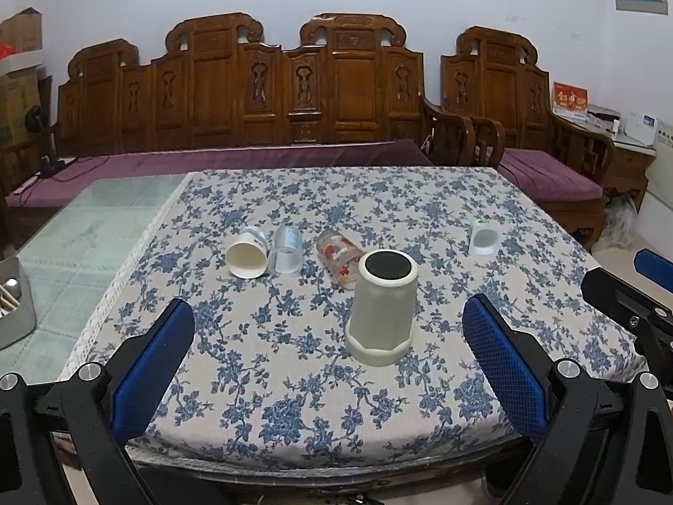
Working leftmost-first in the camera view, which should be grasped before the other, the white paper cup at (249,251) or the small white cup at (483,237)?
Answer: The white paper cup.
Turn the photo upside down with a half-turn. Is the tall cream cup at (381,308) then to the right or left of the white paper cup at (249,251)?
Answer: Left.
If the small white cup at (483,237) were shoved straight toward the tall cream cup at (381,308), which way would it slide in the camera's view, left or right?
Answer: Left.
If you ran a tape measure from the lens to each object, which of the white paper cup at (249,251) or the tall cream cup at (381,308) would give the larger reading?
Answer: The white paper cup.
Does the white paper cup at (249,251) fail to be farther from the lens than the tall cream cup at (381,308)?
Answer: No.
